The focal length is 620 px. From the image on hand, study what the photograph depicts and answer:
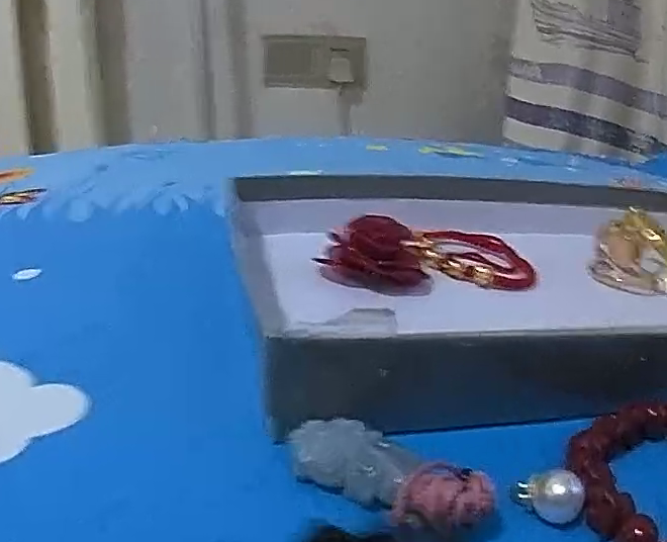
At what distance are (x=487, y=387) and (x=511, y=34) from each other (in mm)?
1041

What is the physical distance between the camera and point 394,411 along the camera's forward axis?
6.85 inches

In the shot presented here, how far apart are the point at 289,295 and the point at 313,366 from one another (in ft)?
0.303

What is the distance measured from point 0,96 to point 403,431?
3.154 feet

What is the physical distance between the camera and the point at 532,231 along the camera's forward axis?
1.147 feet

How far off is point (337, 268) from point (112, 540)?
0.537 feet

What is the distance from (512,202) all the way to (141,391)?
238 mm

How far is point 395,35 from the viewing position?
102.6 centimetres

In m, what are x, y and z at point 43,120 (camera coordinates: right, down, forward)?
(-0.463, -0.264, 0.938)

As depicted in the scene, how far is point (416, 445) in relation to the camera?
0.567ft

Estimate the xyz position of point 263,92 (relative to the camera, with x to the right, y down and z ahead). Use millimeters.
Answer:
(-107, -301, 1019)

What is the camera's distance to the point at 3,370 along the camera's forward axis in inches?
7.69

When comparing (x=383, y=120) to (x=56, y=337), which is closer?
(x=56, y=337)

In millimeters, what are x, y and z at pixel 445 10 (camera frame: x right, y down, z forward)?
(214, -457, 1025)

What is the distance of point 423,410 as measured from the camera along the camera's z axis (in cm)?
17.6

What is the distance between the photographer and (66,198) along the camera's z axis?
386 millimetres

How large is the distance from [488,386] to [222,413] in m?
0.080

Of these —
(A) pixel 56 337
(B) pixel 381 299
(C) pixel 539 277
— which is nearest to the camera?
(A) pixel 56 337

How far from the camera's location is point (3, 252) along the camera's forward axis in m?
0.303

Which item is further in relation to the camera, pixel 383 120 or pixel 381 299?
pixel 383 120

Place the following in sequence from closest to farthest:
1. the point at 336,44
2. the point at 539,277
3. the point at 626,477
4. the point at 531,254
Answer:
the point at 626,477 < the point at 539,277 < the point at 531,254 < the point at 336,44

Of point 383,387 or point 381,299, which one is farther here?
point 381,299

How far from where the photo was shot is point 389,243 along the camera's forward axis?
264 mm
